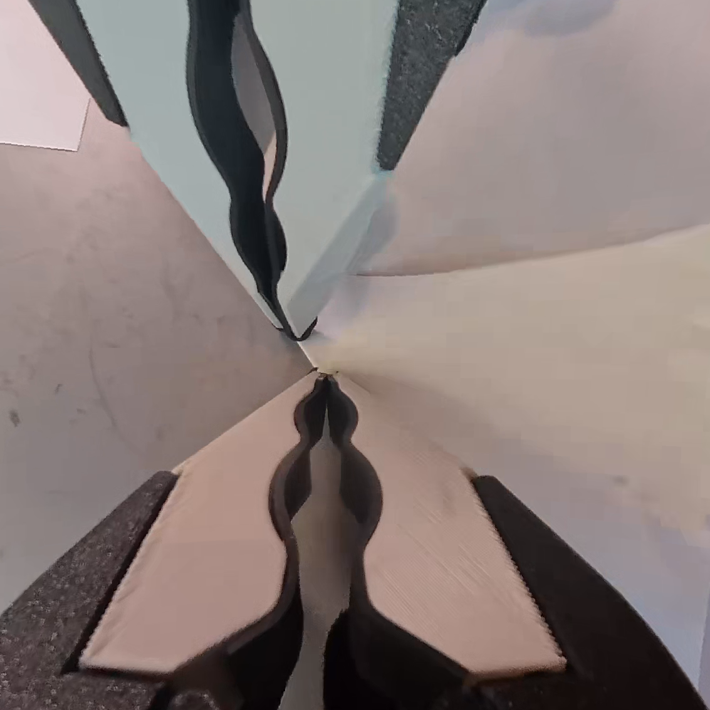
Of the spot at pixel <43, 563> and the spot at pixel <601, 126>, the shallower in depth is the spot at pixel <43, 563>.
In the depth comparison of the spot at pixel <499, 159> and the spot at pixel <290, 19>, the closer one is the spot at pixel <290, 19>.
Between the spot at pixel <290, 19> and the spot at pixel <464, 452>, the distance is 4.3 in.
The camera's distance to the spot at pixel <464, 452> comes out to 5.9 in.
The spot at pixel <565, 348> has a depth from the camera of 6.3 in.
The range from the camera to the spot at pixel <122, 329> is 6.4 in.
